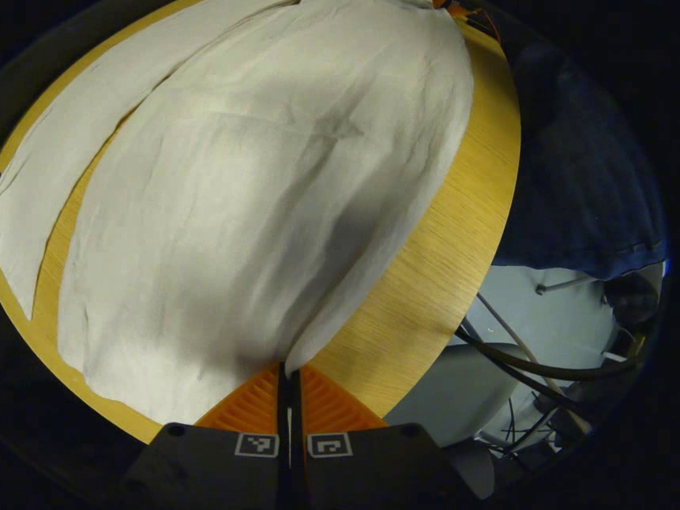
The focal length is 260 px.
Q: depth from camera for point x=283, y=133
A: roughly 13.0 cm
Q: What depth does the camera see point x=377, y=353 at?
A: roughly 13.7 cm
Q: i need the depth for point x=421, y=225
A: roughly 14.0 cm
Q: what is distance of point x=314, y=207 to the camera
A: roughly 13.3 cm
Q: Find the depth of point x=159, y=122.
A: roughly 11.7 cm
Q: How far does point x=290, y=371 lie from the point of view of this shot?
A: roughly 12.3 cm
